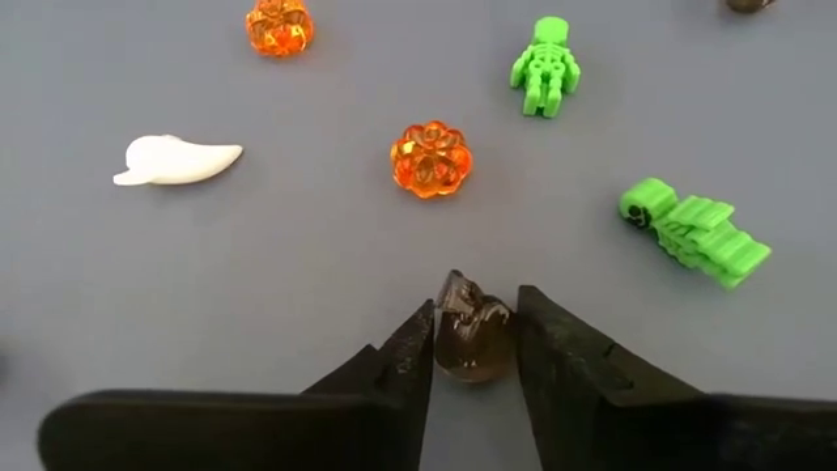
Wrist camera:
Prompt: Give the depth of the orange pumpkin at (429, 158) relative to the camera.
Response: 122 mm

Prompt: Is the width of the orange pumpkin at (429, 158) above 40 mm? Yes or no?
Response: No

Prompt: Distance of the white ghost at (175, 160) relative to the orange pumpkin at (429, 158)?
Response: 77 mm

